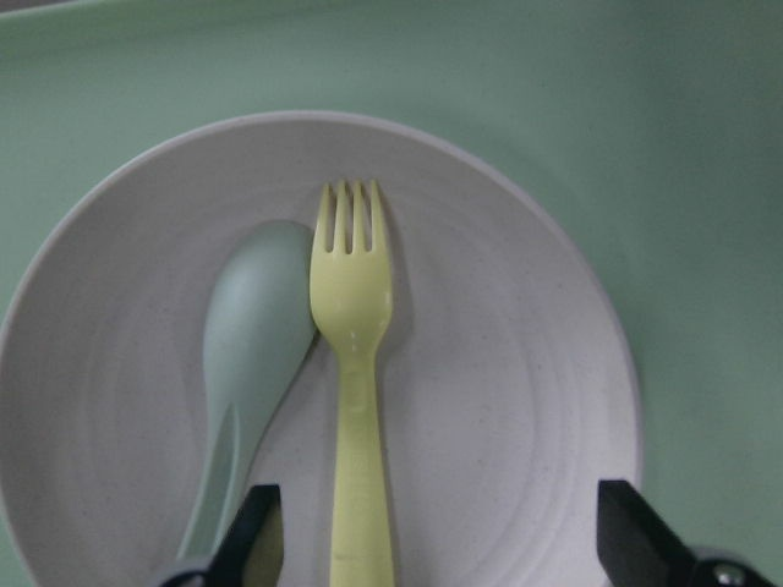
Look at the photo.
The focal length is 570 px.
[INFO] tool tip to the spoon (millimeters): 74
[INFO] hand lateral shift for the plate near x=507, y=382 (millimeters; use signs: + is right): 26
[INFO] gripper tip distance to the fork (millimeters): 73
[INFO] the plate distance from viewpoint (millimeters): 192
